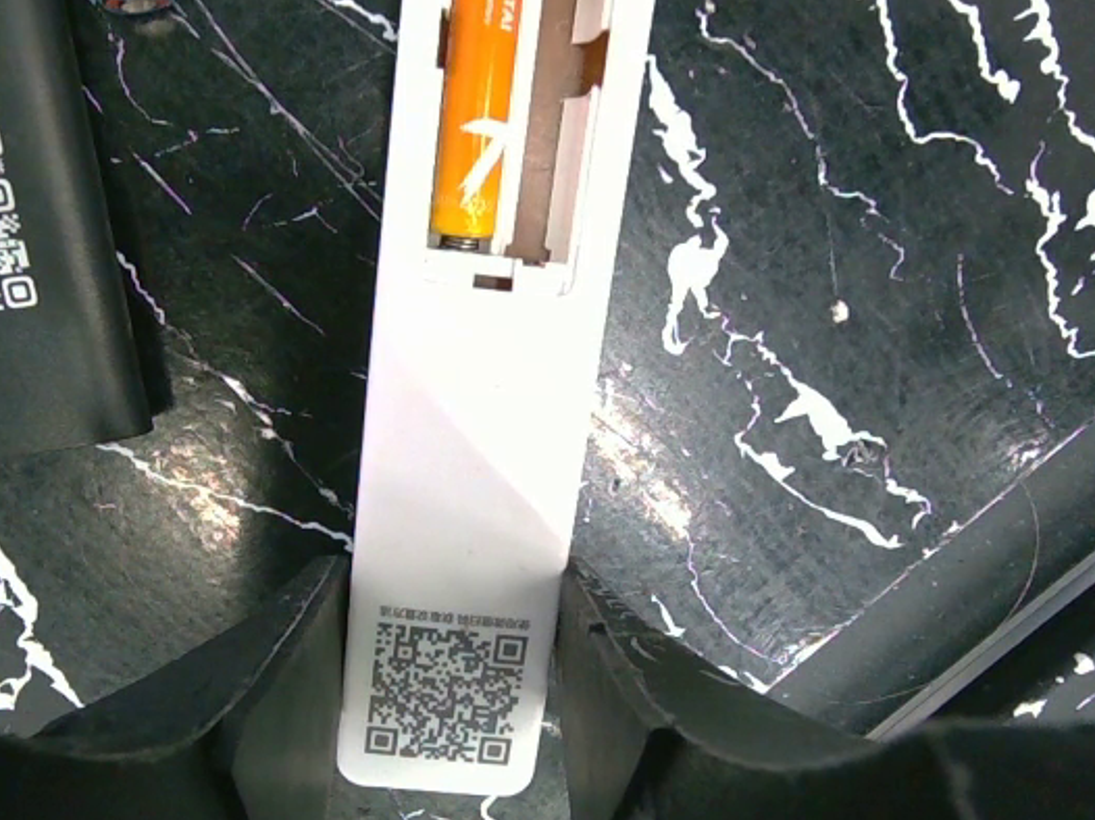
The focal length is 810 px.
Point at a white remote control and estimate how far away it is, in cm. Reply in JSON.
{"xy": [477, 483], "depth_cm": 12.9}
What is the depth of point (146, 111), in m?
0.130
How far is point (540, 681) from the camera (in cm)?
8.7
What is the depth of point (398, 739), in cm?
13.7
